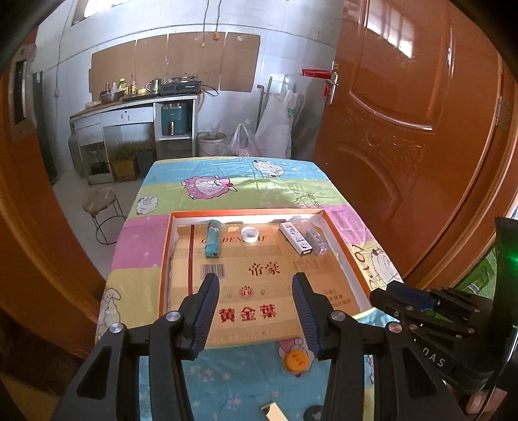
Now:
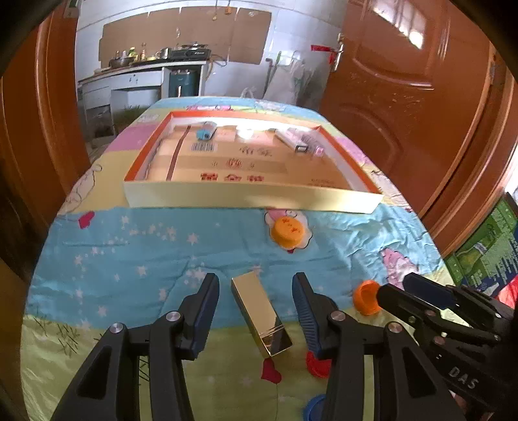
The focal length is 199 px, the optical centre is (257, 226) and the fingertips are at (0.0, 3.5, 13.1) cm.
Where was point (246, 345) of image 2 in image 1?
out of view
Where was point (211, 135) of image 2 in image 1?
[219, 250]
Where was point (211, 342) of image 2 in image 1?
out of view
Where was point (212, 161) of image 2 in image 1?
[226, 292]
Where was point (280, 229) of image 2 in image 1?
[290, 364]
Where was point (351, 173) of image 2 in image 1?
[352, 275]
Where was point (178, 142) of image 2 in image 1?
[188, 263]
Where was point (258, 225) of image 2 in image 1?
[273, 358]
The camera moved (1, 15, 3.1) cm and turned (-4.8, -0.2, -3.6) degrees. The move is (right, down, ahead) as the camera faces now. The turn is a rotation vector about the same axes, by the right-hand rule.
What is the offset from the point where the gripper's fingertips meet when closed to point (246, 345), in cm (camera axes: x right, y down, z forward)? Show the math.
Same point in image 1: out of view, so can't triangulate
Depth ≈ 11.8 cm
Right of the camera ≈ -0.7 cm
Down from the camera ≈ 8.1 cm
From the fingertips = (right, down, depth) − fingertips = (-0.7, 8.1, 11.8) − (0.0, 3.5, 13.1) = (-0.7, 4.6, -1.3) cm
Between the fingers? no
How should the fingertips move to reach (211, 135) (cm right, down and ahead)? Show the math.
Same point in image 1: (219, 250)
Lens distortion: too large to triangulate
Depth ≈ 28.2 cm
Right of the camera ≈ -7.1 cm
Down from the camera ≈ -14.3 cm
From the fingertips = (right, down, depth) − fingertips = (-7.1, -14.3, 28.2) − (0.0, 3.5, 13.1) = (-7.1, -17.8, 15.1) cm
Between the fingers? no
